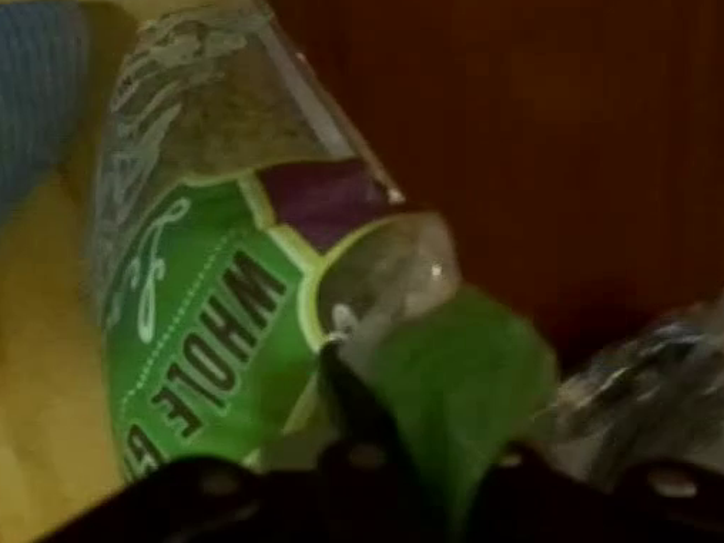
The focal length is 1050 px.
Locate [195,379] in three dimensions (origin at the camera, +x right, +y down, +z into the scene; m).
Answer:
(-0.029, 0.019, 0.184)

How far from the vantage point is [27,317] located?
546 mm

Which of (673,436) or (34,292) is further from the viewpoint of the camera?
(34,292)

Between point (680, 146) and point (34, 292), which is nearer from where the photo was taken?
point (680, 146)

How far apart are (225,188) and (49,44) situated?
0.299 meters

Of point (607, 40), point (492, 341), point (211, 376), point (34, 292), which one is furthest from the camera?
point (34, 292)

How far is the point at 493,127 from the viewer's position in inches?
17.30

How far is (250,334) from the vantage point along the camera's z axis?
0.176 meters

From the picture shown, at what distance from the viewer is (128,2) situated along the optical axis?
499 millimetres

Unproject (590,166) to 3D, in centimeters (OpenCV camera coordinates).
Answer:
(9.4, -4.4, 46.9)

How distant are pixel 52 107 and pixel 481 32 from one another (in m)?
0.196

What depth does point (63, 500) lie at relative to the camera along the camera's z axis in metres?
0.603

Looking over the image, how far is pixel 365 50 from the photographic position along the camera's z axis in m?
0.401

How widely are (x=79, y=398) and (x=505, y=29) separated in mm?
313

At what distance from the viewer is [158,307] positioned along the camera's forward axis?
192 millimetres

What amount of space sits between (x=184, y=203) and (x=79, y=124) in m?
0.334

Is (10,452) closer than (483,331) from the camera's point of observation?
No

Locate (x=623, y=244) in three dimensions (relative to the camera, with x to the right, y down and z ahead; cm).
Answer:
(11.4, -1.2, 49.4)

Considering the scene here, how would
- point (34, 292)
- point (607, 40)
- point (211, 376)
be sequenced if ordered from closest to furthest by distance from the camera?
point (211, 376), point (607, 40), point (34, 292)

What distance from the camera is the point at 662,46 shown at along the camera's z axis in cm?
46.1

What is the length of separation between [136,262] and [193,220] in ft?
0.058

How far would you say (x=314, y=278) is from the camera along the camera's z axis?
17.0cm

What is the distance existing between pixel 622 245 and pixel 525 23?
12.0 cm
